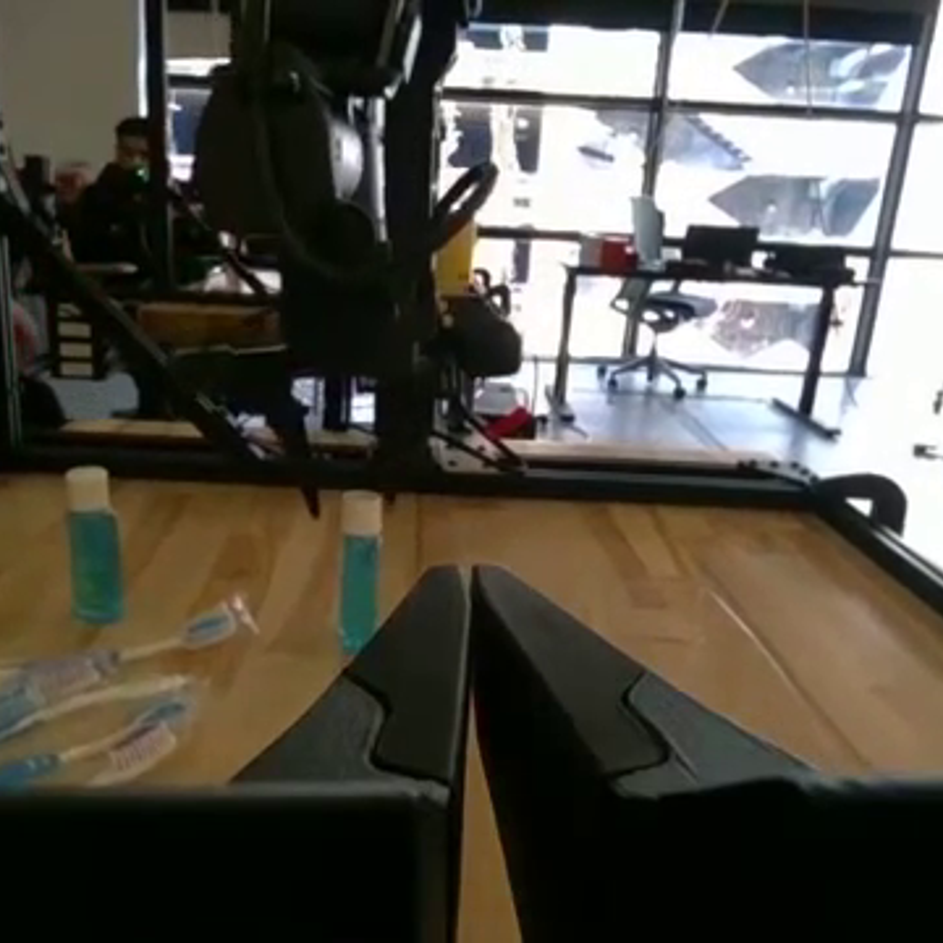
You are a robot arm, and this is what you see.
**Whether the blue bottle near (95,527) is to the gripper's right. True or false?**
False.

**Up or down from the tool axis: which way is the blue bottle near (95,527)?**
Down.

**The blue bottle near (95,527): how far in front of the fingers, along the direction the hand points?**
349 mm.

